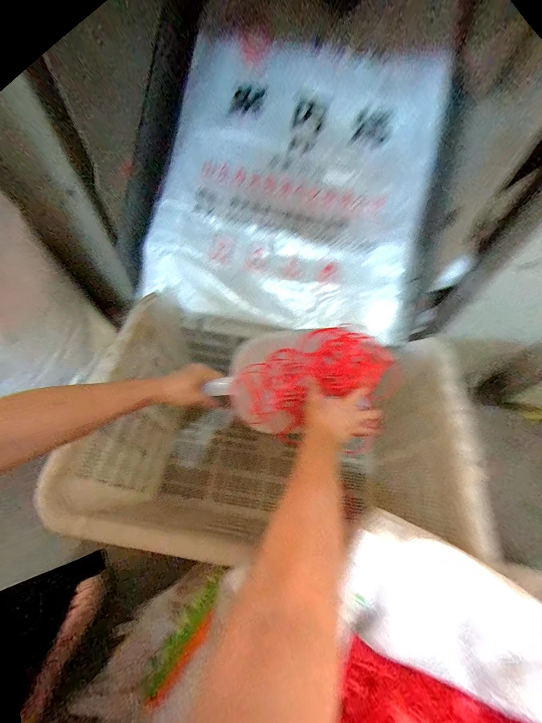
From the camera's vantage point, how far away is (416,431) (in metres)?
0.558

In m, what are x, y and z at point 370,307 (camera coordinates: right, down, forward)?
(0.213, -0.116, 0.583)

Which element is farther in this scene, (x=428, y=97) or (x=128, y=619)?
(x=428, y=97)

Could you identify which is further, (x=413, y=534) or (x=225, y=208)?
(x=225, y=208)

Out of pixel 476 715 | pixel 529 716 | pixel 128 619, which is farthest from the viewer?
pixel 128 619

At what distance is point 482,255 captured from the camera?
0.522 metres

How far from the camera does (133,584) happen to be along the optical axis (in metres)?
0.514

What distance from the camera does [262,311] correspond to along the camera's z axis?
602mm

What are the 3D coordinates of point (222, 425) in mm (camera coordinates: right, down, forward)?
(-127, 167, 711)

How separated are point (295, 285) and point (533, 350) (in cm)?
51.8

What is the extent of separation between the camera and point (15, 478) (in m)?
0.313

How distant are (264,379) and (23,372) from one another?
1.493 feet

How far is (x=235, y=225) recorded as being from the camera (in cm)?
59.7

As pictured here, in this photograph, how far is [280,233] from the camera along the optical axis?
60.1cm

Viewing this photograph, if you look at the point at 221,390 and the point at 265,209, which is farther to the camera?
the point at 265,209

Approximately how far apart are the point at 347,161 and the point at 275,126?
0.169 metres

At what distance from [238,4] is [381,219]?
47.7 centimetres

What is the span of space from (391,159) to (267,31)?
0.363 metres

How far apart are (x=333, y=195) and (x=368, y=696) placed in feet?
2.794

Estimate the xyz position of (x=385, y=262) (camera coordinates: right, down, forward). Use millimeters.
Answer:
(246, -212, 582)

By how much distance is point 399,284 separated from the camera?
1.889 feet

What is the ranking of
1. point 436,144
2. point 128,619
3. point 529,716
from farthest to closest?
1. point 436,144
2. point 128,619
3. point 529,716

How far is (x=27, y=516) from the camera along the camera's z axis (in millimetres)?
324
